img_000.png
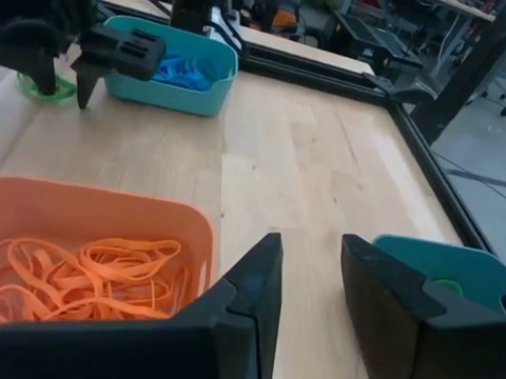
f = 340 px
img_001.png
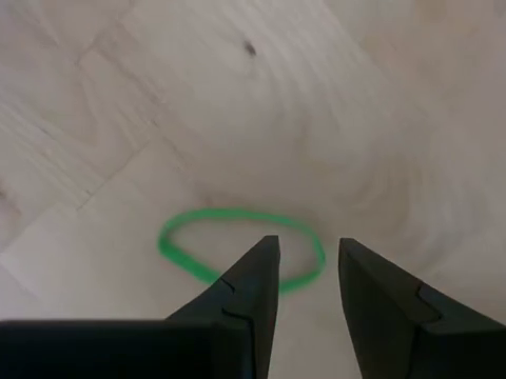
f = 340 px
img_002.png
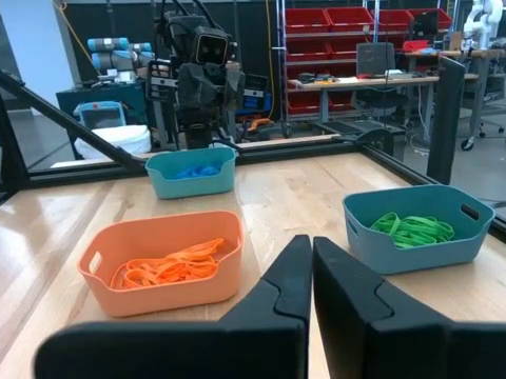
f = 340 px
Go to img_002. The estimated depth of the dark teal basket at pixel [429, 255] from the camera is 14 in.
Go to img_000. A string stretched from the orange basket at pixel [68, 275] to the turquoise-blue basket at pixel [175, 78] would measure 11 in.
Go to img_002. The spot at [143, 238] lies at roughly 16 in from the camera.
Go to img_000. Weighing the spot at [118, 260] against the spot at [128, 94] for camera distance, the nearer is the spot at [118, 260].
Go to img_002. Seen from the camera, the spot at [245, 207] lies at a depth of 22 in.
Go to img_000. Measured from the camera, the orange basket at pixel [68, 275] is 9 in away.
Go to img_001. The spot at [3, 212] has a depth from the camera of 6 in.
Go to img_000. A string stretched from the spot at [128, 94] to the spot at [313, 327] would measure 12 in.
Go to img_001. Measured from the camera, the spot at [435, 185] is 5 in away.
